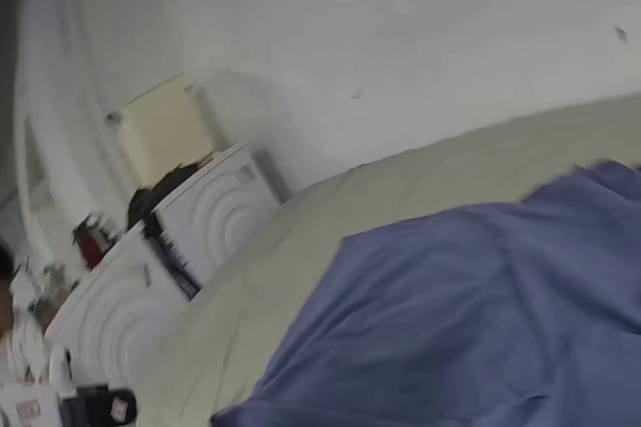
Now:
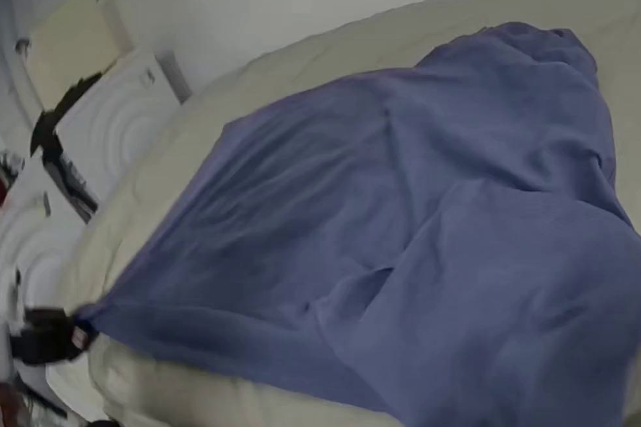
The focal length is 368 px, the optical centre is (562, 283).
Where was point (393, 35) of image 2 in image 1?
[488, 163]
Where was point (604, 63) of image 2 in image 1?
out of view
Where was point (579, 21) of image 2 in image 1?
out of view
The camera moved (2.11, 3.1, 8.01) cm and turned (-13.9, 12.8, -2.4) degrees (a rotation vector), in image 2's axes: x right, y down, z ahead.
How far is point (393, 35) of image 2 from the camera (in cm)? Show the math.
In image 1: (488, 163)
Lens distortion: too large to triangulate
Depth by eye ≈ 57.5 cm
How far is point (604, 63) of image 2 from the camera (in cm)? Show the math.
In image 1: out of view, so can't triangulate
Depth by eye ≈ 39.2 cm
